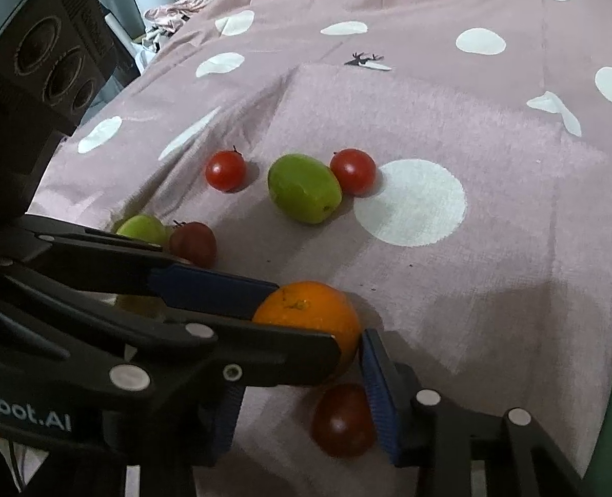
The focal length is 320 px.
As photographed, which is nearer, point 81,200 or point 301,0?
point 81,200

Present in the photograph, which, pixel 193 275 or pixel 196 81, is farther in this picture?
pixel 196 81

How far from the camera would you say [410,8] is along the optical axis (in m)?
0.353

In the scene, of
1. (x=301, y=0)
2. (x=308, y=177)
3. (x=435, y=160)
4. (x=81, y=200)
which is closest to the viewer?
(x=308, y=177)

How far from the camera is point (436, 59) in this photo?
0.289 metres

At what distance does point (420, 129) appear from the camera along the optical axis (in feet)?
0.668

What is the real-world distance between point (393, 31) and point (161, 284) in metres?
0.444

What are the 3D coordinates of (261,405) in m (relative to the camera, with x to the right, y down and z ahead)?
(-0.020, 0.070, 0.127)

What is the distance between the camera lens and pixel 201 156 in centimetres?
21.2

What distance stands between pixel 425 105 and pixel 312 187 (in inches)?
4.71

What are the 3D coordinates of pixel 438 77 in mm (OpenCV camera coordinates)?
(132, -173, 262)

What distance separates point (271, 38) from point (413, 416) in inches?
19.34

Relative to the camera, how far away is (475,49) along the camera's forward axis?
29.3cm

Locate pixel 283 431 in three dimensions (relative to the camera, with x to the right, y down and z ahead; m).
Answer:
(-0.010, 0.078, 0.117)

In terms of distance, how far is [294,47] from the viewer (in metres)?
0.359

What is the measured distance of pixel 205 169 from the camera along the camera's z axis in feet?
0.709

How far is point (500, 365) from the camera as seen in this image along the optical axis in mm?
106

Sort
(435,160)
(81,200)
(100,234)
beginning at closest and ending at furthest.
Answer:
(100,234), (435,160), (81,200)

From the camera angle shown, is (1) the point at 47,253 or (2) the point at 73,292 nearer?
(2) the point at 73,292

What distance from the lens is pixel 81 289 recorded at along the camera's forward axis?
0.101m

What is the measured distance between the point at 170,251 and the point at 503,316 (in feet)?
0.582

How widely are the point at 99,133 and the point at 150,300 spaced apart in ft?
1.026

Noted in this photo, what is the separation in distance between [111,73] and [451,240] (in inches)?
7.48
